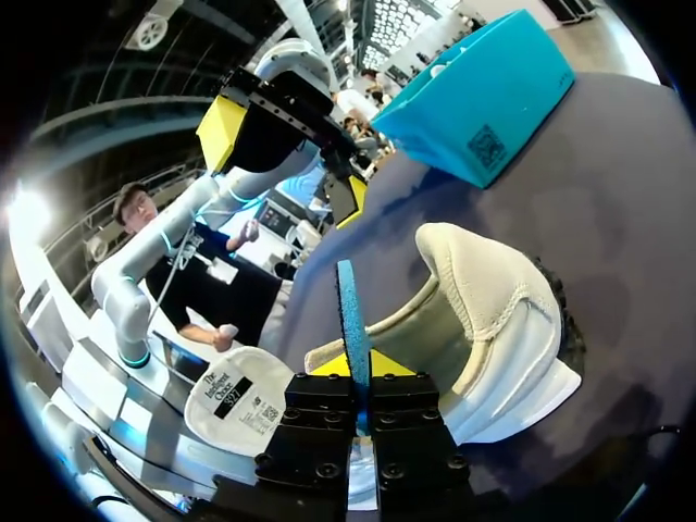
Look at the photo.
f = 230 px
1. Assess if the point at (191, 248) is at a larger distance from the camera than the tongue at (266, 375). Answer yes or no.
yes
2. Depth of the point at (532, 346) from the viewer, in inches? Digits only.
2.8
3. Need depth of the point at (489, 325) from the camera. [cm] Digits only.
6.8
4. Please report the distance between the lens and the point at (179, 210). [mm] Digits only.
483
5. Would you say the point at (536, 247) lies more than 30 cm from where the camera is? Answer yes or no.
no
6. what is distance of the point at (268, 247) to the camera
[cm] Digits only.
374.4
